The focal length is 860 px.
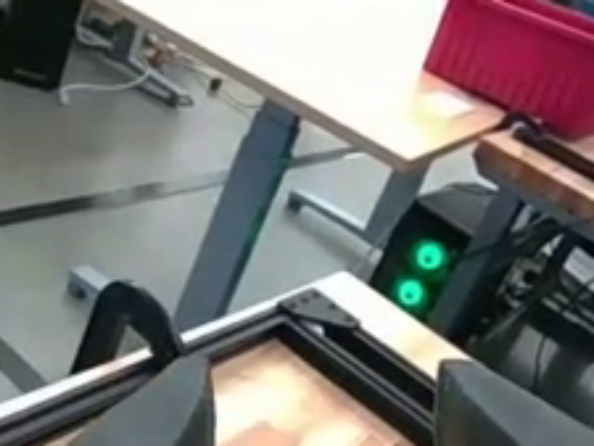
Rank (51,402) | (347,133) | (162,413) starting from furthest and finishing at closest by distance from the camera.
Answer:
(347,133) > (51,402) > (162,413)

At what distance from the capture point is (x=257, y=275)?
2.663m

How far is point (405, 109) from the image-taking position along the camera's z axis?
5.496 ft

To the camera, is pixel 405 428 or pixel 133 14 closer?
pixel 405 428

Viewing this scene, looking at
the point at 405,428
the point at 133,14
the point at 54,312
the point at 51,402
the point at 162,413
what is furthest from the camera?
the point at 54,312

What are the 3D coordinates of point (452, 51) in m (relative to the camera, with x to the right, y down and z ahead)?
(0.354, -0.392, 1.997)

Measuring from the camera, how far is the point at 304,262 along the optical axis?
2.854 metres

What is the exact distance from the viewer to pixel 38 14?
3292 millimetres

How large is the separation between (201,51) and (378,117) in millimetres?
340

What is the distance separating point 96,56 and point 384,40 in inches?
81.53

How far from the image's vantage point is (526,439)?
8.2 cm

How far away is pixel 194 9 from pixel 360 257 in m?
1.468

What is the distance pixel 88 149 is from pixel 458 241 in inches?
58.50

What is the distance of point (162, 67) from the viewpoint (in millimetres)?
4040

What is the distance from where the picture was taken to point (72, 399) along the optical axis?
57.1cm

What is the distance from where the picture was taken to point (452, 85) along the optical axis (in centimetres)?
201.4

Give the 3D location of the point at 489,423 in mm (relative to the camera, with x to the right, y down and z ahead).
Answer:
(19, 20, 87)

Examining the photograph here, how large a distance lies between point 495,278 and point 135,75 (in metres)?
2.204

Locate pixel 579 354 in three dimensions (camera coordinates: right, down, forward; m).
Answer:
(0.858, 0.405, 2.636)

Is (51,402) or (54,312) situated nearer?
(51,402)

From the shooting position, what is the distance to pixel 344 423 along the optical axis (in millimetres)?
684

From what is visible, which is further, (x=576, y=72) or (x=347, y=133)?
(x=576, y=72)

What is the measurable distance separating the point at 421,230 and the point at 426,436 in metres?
1.601
